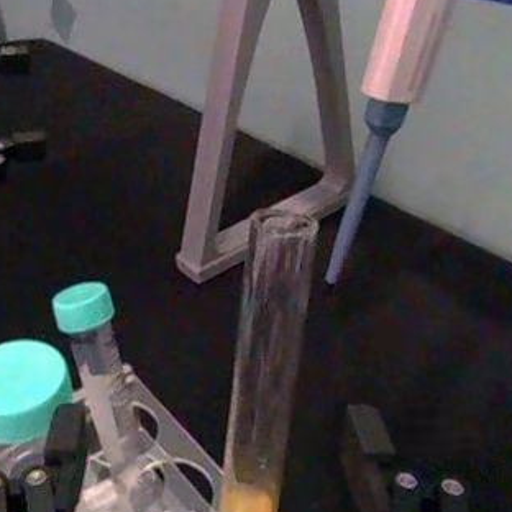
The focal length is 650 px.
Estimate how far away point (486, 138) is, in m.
0.423
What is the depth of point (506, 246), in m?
0.441
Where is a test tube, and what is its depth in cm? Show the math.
Position in the image: (265, 353)
Edge pixels: (233, 379), (295, 387)
Size in the image = √((295 − 233)² + (387 − 379)²) = 63 px
Actual size ≈ 1.8 cm
Distance = focal length × actual size / size in the image = 650 × 1.8 / 63 = 18.6 cm
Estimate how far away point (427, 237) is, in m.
0.465
